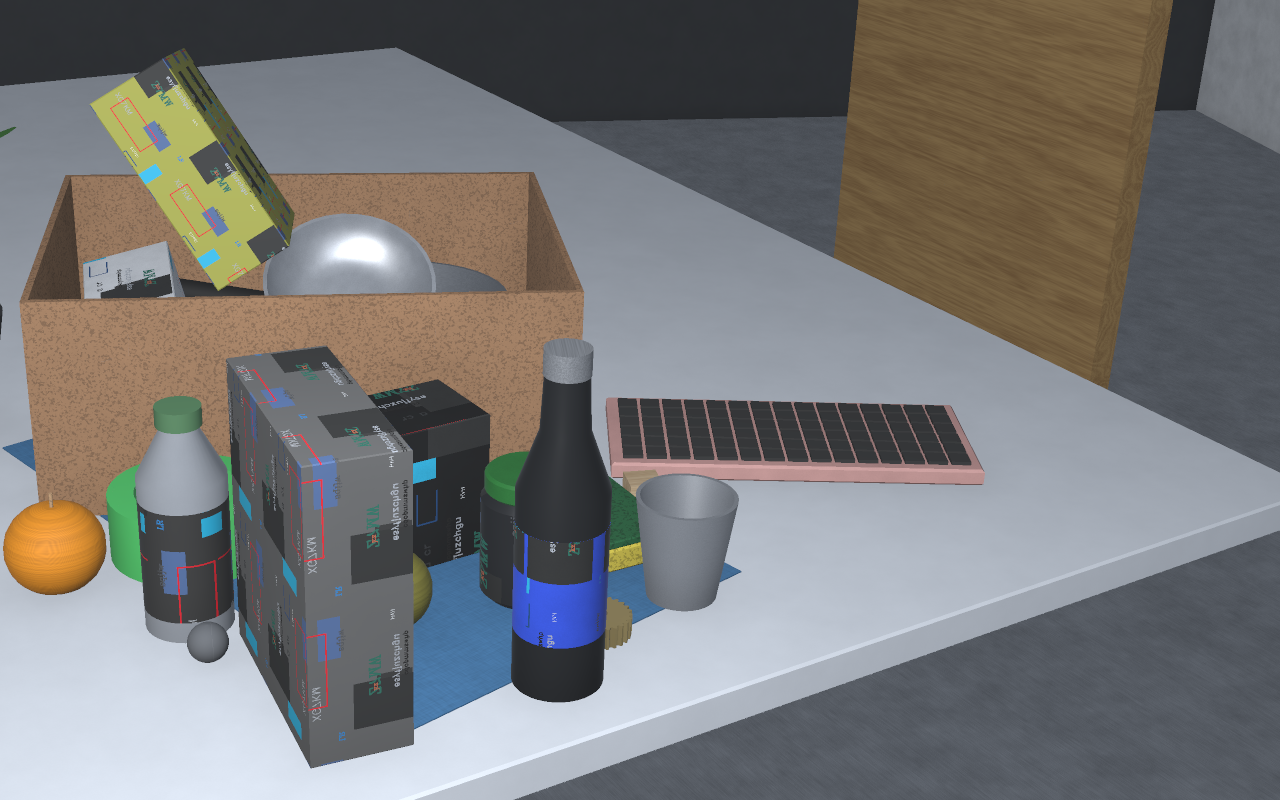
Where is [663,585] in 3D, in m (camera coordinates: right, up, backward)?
(0.016, -0.128, -1.248)

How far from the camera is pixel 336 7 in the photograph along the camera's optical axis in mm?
4558

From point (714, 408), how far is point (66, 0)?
11.022 feet

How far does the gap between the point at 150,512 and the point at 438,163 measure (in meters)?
1.106

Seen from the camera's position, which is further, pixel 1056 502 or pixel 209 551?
pixel 1056 502

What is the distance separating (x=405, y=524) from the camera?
1.031m

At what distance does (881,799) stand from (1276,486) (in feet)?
2.675

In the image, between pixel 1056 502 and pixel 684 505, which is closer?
pixel 684 505

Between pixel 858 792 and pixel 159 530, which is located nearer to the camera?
pixel 159 530

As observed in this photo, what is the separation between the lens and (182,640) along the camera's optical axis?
46.78 inches

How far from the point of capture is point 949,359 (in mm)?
1703

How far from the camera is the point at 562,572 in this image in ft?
3.630

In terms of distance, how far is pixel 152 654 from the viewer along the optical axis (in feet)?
3.855

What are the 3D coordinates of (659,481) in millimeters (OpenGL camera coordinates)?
(14, -57, -1271)

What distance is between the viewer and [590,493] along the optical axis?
3.588ft

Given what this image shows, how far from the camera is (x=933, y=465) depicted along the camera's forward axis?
145.8 centimetres

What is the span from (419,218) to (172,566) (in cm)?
52.1
